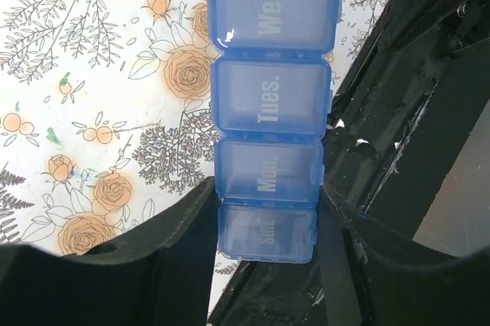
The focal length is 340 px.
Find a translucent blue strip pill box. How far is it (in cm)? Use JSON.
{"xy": [274, 8], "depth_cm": 10.3}
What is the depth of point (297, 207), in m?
0.133
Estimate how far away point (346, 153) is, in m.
0.291
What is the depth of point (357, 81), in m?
0.286
